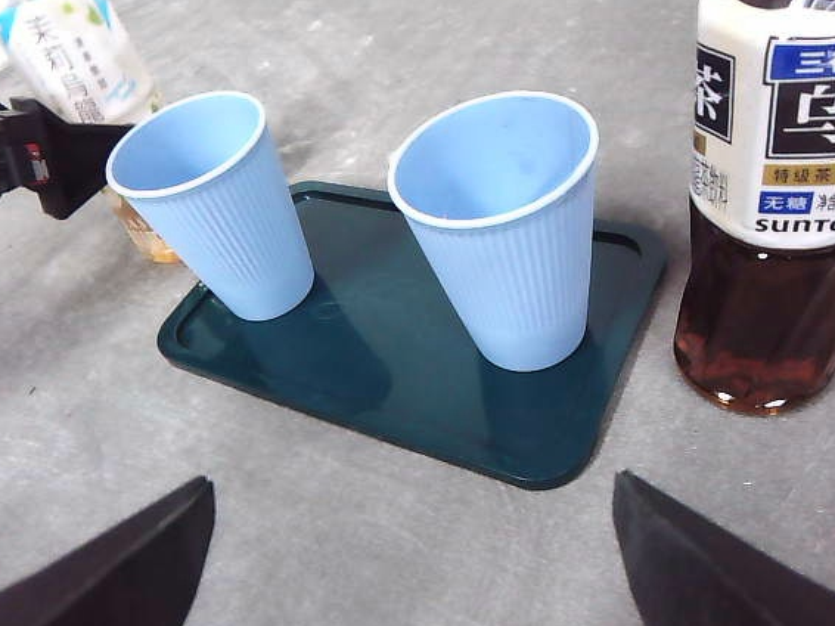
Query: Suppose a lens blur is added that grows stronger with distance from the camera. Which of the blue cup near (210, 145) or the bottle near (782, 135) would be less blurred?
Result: the bottle
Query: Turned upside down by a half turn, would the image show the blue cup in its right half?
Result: yes
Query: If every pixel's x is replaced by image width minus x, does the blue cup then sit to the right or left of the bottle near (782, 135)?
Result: right
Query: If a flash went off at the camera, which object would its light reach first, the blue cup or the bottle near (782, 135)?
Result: the bottle
